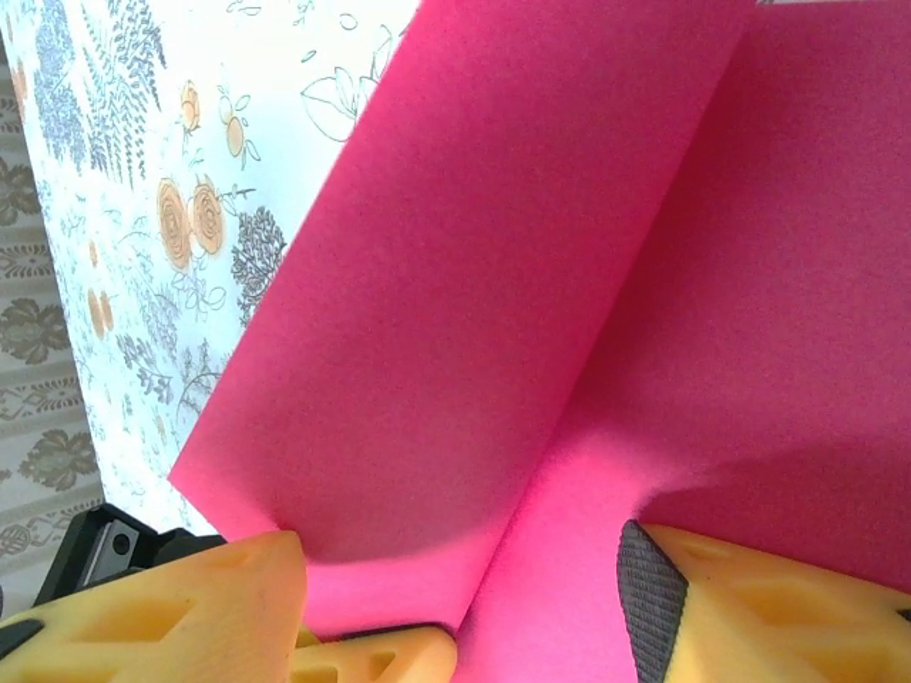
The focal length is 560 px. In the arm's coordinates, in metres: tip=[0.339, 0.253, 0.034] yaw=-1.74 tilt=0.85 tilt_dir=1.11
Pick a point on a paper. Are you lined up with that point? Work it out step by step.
Paper: at (380, 416)
Going straight down, the gripper lands at: (512, 527)
Error right in the image: about -0.005 m
Error up in the image: about 0.025 m
Image right, in the arm's axes = (cos(yaw), sin(yaw)) = (cos(-1.74), sin(-1.74)) = (-0.168, -0.986)
Image up, in the arm's axes = (-sin(yaw), cos(yaw)) = (0.986, -0.168)
Move = error right * image right + error up * image up = -0.005 * (-0.168, -0.986) + 0.025 * (0.986, -0.168) = (0.025, 0.001) m
Target = tip + move = (0.339, 0.253) + (0.025, 0.001) = (0.364, 0.254) m
Distance to move = sqrt(0.025^2 + 0.001^2) = 0.025 m
Lined up (within 0.02 m)? 0.025 >= 0.02, so no
